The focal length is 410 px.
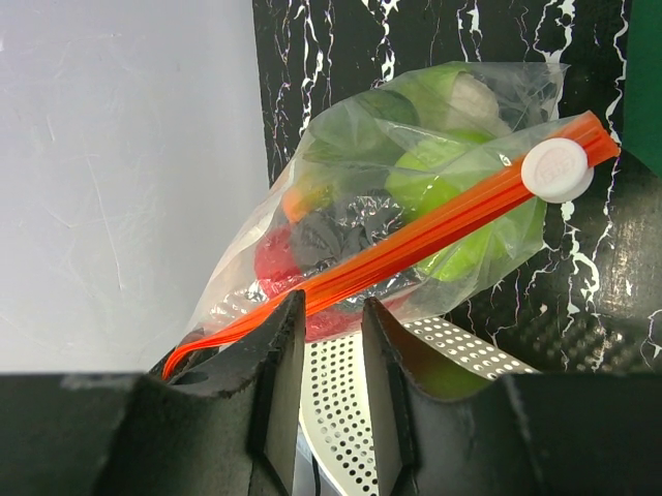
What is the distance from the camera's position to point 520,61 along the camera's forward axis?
27.2 centimetres

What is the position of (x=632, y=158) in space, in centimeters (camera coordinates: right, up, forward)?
(17.5, 5.5, 23.6)

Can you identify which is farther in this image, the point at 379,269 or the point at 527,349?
the point at 527,349

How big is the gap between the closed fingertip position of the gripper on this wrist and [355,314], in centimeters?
5.3

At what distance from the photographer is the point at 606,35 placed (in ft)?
0.76

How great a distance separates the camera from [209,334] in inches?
8.29

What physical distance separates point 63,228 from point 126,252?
8.0 cm

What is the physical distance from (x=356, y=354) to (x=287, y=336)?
40.0cm

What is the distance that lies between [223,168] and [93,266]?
22.4cm

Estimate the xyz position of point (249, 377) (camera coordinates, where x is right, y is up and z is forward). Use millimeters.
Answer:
(-16, -24, 76)

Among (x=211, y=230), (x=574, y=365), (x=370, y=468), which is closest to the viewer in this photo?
(x=574, y=365)

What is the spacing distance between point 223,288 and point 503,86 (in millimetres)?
205

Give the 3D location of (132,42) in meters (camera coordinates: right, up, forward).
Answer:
(-0.252, 0.262, 0.500)

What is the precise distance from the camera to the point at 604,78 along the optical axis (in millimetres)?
237

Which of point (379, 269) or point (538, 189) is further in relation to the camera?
point (379, 269)

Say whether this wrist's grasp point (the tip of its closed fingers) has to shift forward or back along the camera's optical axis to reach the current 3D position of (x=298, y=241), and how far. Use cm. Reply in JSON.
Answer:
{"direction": "forward", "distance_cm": 4.2}

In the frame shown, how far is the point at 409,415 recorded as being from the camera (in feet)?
0.21

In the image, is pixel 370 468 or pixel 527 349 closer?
pixel 527 349

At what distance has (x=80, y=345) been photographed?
54.9cm

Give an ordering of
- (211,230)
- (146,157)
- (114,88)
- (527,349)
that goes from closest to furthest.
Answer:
(527,349) → (114,88) → (146,157) → (211,230)

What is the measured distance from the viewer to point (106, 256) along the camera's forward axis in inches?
21.34

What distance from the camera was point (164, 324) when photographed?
2.017ft

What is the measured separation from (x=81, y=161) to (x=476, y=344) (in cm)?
49.9

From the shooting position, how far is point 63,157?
48.6cm

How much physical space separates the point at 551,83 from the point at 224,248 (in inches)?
20.02

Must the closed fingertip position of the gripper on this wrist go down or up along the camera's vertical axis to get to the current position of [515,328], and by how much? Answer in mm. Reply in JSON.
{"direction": "down", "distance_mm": 42}

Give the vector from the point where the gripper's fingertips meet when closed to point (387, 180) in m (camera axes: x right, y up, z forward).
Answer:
(0.025, 0.052, 0.035)
